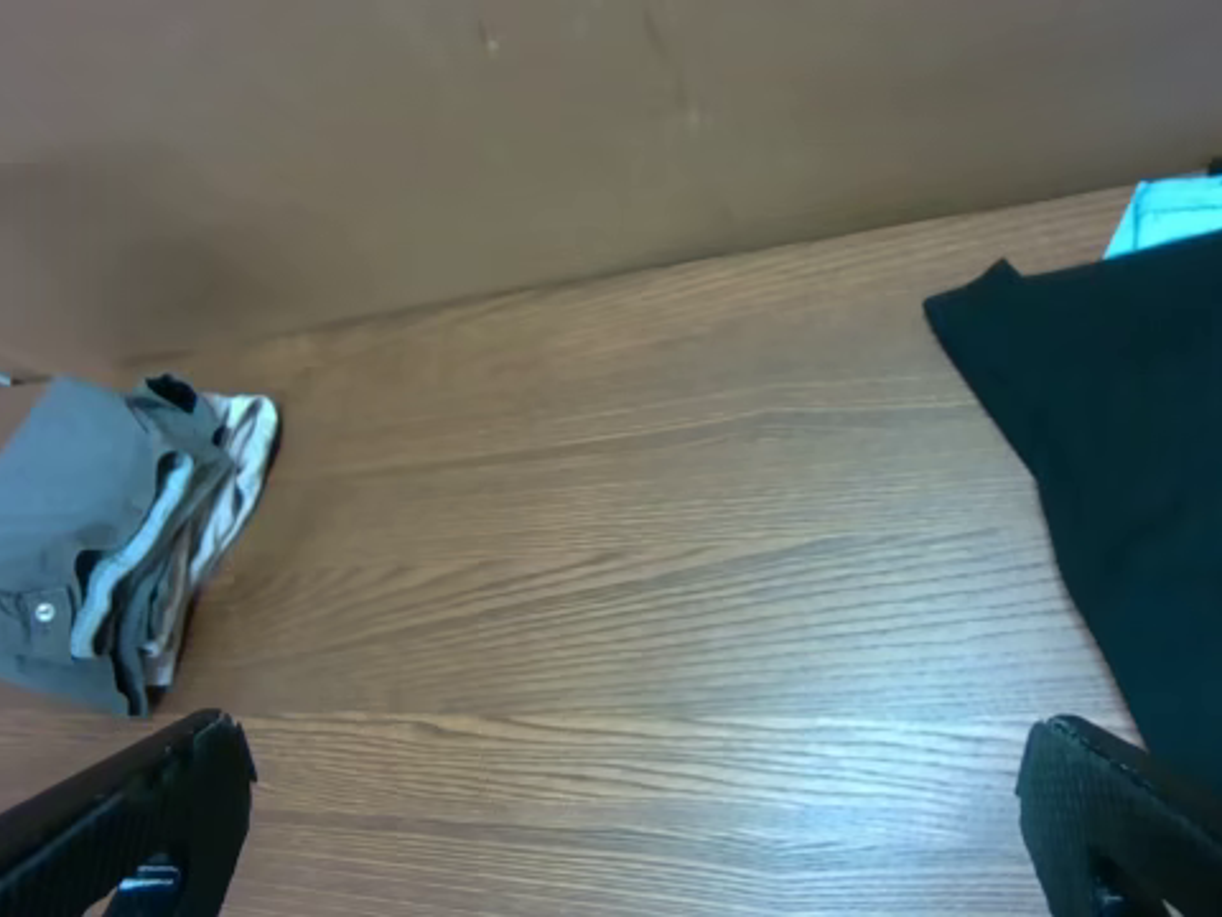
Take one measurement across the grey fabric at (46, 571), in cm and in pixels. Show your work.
Real size: about 25.4 cm
Edge pixels: (10, 677), (108, 394)
Size in pixels = sqrt((108 - 10)^2 + (677 - 394)^2) = 299 px
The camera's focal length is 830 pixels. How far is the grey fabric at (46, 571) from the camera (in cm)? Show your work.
Depth = focal length * real size / size in pixels = 830 * 25.4 / 299 = 70.5 cm
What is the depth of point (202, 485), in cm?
72.6
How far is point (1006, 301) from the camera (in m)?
0.581
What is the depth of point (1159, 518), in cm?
49.1
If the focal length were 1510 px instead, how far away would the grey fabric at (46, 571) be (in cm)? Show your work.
Depth = focal length * real size / size in pixels = 1510 * 25.4 / 299 = 128.3 cm
